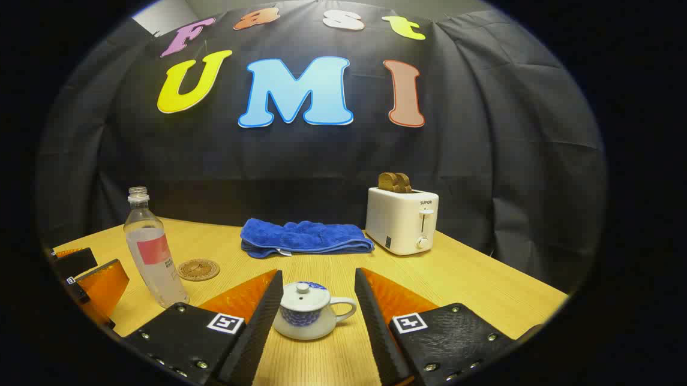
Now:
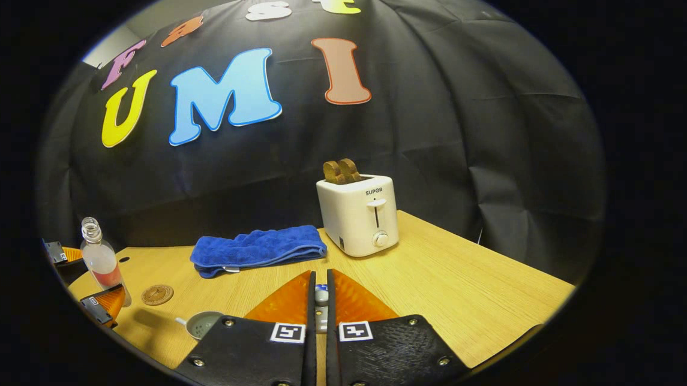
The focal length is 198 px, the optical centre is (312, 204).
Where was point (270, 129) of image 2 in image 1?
[336, 133]
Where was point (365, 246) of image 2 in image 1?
[409, 246]
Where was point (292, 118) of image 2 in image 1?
[356, 128]
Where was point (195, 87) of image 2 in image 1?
[272, 77]
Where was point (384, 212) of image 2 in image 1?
[428, 221]
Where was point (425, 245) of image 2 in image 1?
[451, 254]
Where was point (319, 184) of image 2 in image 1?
[372, 190]
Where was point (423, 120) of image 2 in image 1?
[463, 151]
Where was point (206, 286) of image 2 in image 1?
[258, 266]
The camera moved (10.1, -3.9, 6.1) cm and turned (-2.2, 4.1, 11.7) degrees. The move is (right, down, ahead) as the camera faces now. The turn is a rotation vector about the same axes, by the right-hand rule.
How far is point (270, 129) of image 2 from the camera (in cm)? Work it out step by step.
In image 1: (336, 133)
Lens distortion: too large to triangulate
Estimated depth ≈ 50.6 cm
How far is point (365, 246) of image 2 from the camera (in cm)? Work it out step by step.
In image 1: (409, 246)
Lens distortion: too large to triangulate
Estimated depth ≈ 34.5 cm
